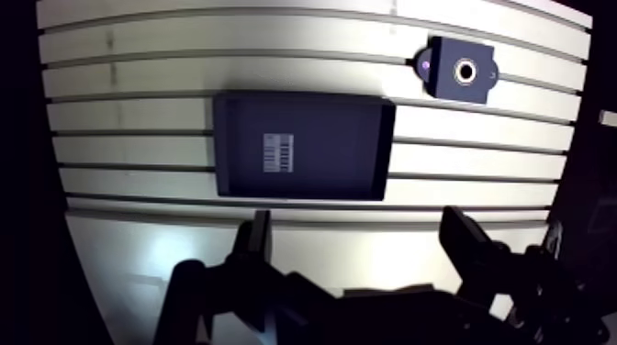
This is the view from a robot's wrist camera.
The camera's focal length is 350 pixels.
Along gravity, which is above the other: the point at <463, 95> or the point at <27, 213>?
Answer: The point at <27, 213>
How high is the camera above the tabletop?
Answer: 415 millimetres
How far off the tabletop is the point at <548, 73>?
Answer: 0 millimetres
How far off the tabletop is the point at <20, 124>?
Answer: 23 millimetres
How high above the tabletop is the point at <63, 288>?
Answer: 38 millimetres
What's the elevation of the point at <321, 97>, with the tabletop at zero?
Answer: 16 millimetres
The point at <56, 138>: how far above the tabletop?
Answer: 0 millimetres
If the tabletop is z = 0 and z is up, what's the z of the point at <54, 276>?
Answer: 47 millimetres
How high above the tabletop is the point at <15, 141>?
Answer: 34 millimetres
